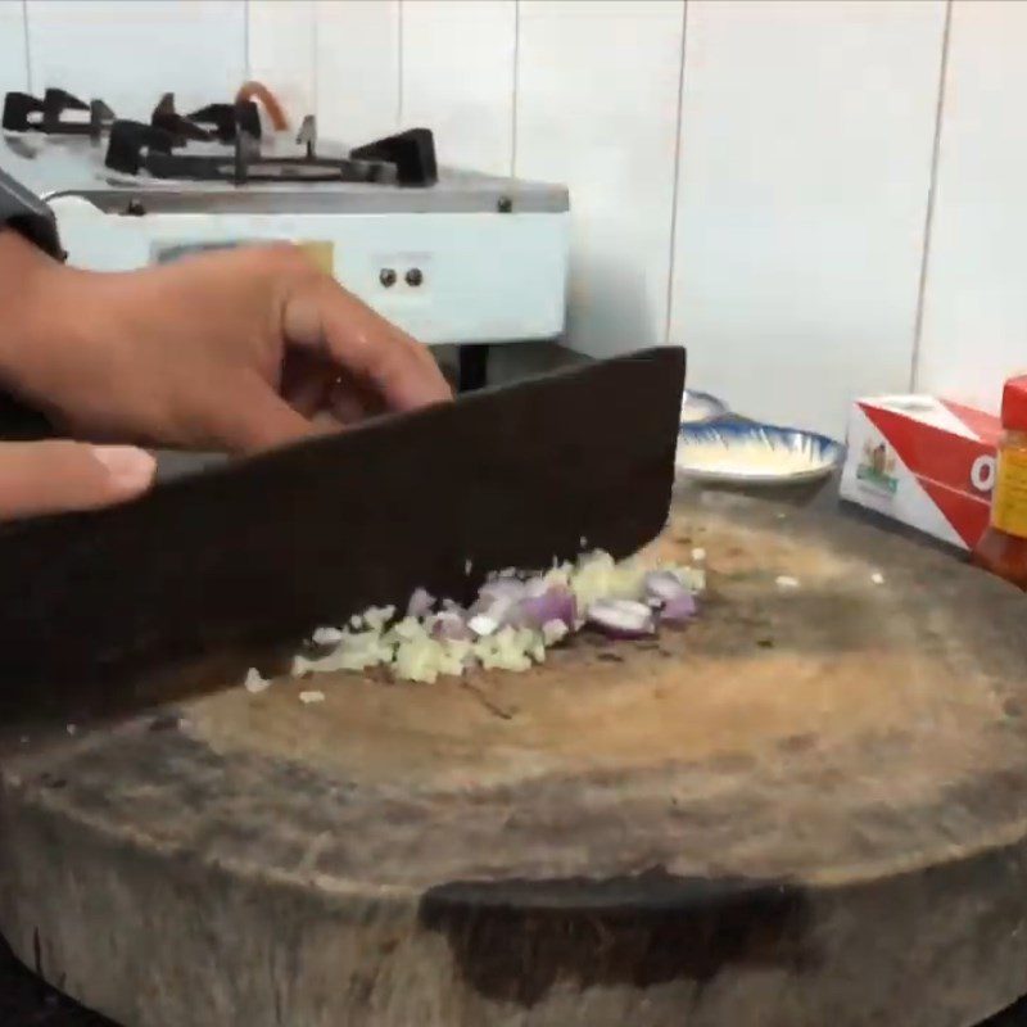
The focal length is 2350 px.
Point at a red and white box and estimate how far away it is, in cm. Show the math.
Position in the image: (923, 464)
Opposite edges: (849, 421), (990, 503)
Size in pixels = sqrt((990 - 849)^2 + (503 - 421)^2) = 163 px
Real size ≈ 7.0 cm
Depth = focal length * real size / size in pixels = 2350 * 7.0 / 163 = 100.9 cm
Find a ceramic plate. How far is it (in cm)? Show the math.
Position in the image: (755, 455)
Opposite edges: (678, 451), (841, 456)
Size in pixels = sqrt((841 - 678)^2 + (456 - 451)^2) = 163 px
Real size ≈ 7.5 cm
Depth = focal length * real size / size in pixels = 2350 * 7.5 / 163 = 108.1 cm
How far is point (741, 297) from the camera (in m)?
1.183
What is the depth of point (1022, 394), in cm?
90.1
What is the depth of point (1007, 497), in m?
0.920
